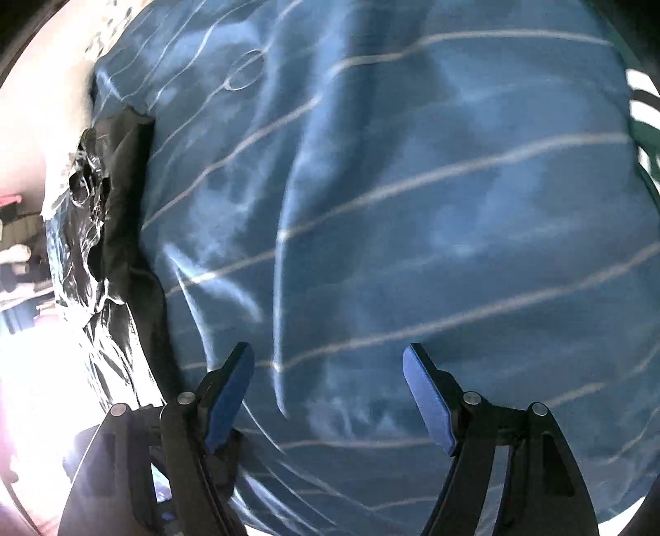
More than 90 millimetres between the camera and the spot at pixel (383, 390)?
yep

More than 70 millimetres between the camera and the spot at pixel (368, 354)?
yep

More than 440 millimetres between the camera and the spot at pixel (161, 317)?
nope

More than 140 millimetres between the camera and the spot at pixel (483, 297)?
nope

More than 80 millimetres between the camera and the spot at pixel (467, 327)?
yep

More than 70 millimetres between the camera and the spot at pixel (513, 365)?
yep

